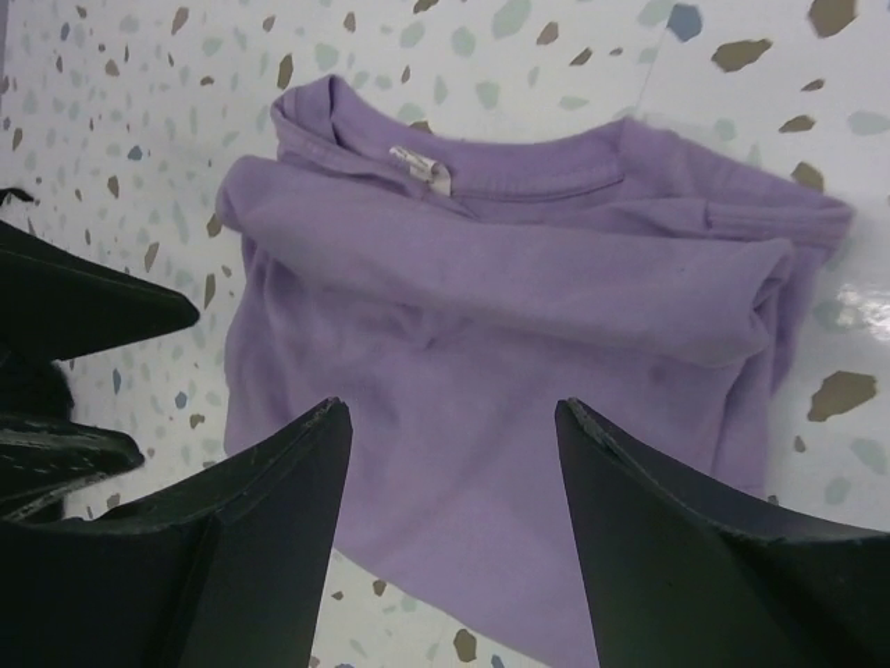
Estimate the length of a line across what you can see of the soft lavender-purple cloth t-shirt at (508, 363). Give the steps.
Real size ≈ 26.7 cm
Edges: (247, 276), (765, 450)
Size in the image = √((765 - 247)² + (450 - 276)²) = 546 px
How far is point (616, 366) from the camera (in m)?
0.216
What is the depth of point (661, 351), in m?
0.175
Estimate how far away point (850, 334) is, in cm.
19.7
